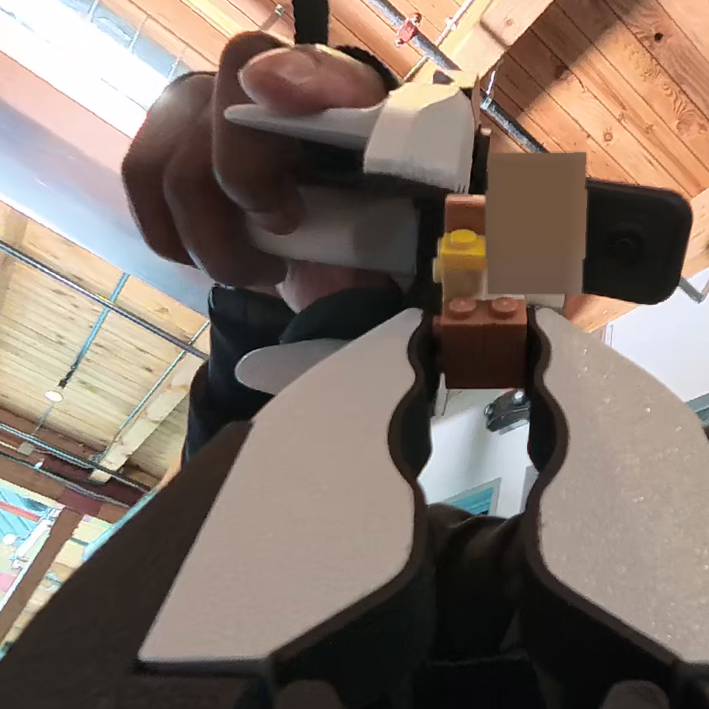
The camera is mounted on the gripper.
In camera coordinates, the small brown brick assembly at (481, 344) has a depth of 11.5 cm.
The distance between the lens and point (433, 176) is 12.2 cm.
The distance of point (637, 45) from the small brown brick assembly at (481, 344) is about 258.7 cm.
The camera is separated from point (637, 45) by 217.8 cm.
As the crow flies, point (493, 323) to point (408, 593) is 5.7 cm.
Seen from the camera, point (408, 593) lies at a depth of 7.0 cm.
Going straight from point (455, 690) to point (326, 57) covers 30.5 cm.
